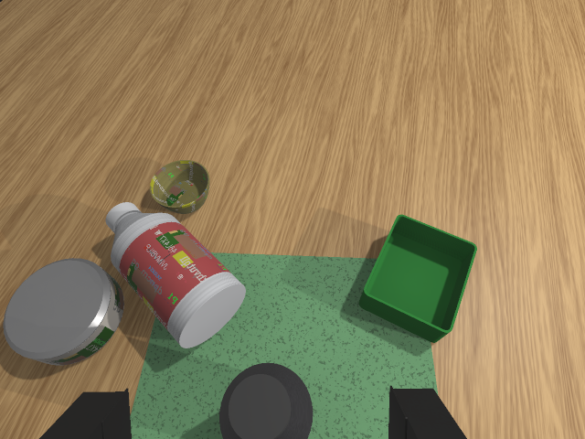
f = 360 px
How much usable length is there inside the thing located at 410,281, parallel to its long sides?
roughly 3.3 inches
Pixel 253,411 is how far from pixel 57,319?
roughly 8.0 inches
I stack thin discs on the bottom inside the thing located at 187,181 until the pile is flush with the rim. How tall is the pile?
roughly 0.9 inches
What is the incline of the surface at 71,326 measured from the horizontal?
roughly 0°
